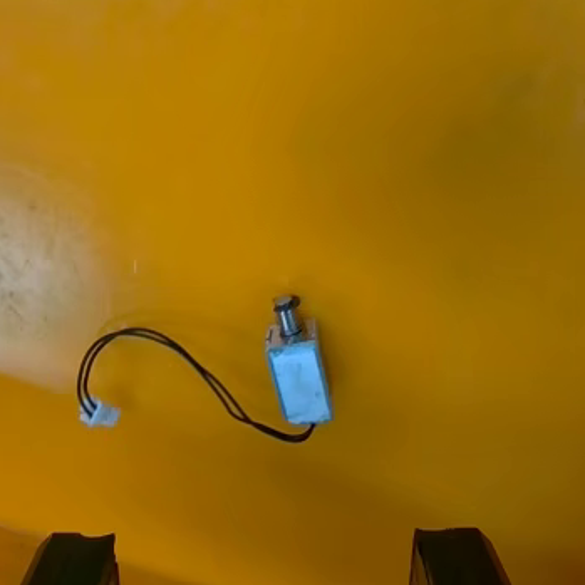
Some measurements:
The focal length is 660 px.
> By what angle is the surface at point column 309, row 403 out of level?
Roughly 4°
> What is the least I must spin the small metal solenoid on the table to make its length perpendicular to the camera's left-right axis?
Roughly 15°
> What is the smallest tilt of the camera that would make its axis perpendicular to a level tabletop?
Roughly 28°
